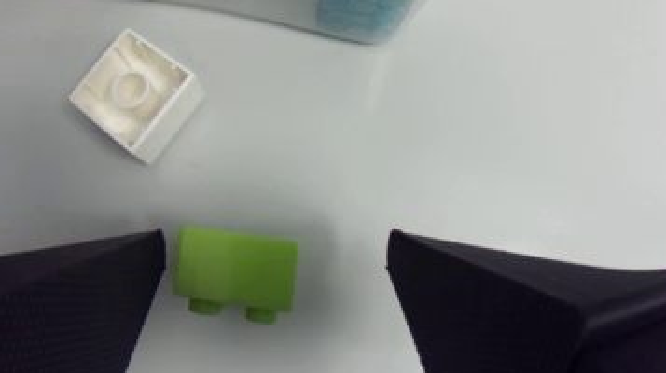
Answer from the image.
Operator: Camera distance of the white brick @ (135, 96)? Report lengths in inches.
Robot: 5.2 inches.
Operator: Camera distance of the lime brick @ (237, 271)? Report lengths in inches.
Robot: 4.1 inches.
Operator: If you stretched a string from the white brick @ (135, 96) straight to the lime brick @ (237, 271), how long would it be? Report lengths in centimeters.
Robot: 6.5 centimeters.
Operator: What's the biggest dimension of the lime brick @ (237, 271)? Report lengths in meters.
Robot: 0.031 meters.
